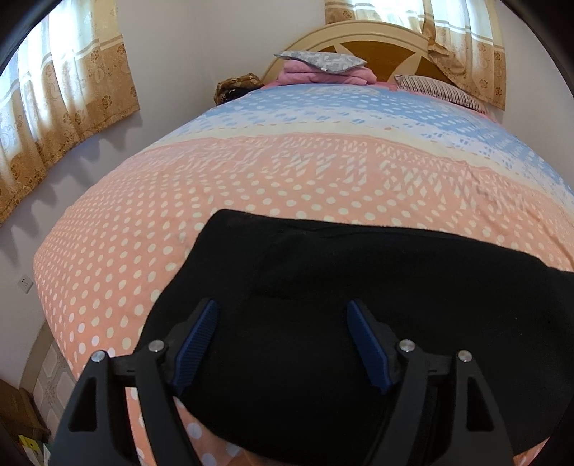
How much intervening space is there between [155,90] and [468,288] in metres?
1.818

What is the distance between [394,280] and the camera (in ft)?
0.384

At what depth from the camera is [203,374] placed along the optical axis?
8.9 cm

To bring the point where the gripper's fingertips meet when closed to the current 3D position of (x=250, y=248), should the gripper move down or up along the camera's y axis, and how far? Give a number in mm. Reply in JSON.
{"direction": "up", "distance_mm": 32}

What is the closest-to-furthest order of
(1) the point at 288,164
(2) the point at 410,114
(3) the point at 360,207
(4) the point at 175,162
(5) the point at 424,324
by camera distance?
(5) the point at 424,324 → (3) the point at 360,207 → (1) the point at 288,164 → (4) the point at 175,162 → (2) the point at 410,114

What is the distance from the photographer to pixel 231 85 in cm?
130.5

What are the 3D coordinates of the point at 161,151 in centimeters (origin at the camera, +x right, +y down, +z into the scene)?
(-26.2, -20.3, 40.2)

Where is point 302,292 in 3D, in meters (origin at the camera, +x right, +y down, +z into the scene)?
(0.012, 0.027, 0.121)

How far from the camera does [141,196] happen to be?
0.838ft

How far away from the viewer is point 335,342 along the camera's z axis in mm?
98

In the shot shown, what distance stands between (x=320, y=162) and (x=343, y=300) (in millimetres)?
202

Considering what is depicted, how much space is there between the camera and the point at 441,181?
8.61 inches

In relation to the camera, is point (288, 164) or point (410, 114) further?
point (410, 114)

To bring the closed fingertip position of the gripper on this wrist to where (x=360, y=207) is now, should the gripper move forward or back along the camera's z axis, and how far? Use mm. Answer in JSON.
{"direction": "forward", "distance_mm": 64}

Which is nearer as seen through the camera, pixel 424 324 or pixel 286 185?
pixel 424 324

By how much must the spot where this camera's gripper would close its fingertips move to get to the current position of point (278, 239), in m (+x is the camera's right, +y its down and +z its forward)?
(-0.001, -0.038, 0.012)

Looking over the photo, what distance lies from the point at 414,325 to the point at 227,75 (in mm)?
2179

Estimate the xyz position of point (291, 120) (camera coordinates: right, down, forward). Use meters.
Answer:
(0.022, -0.263, 0.416)

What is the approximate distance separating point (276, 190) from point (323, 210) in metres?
0.059

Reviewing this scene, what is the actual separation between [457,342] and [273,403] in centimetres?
10.5

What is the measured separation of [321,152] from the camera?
0.949 feet

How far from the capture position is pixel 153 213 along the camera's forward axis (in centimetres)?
22.2

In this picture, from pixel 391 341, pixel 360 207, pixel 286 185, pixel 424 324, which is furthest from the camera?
pixel 286 185

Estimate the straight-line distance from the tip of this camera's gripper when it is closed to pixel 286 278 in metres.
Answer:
0.017

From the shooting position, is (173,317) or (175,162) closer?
(173,317)

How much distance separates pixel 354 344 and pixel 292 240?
0.241ft

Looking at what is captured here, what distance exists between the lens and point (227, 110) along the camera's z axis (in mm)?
590
